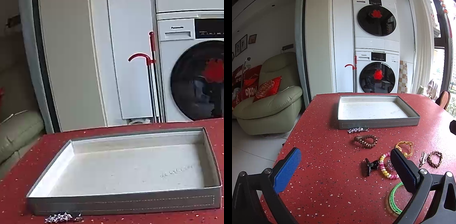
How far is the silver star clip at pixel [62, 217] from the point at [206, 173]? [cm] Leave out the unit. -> 23.6
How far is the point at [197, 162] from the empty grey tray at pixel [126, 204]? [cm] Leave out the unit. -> 16.5
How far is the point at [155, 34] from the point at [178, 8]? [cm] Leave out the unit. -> 19.5
